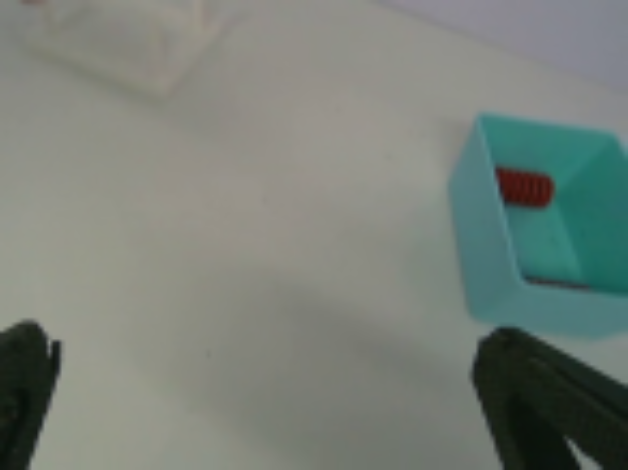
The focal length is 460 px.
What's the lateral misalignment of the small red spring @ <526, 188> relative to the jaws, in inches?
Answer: 8.4 inches to the right.
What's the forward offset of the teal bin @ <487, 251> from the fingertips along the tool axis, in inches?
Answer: 7.2 inches.
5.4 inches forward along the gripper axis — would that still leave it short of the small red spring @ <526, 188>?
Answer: Yes.
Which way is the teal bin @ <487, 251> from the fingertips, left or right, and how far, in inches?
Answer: 6.0 inches to the right.
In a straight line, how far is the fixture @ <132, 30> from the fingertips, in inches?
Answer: 17.3 inches.
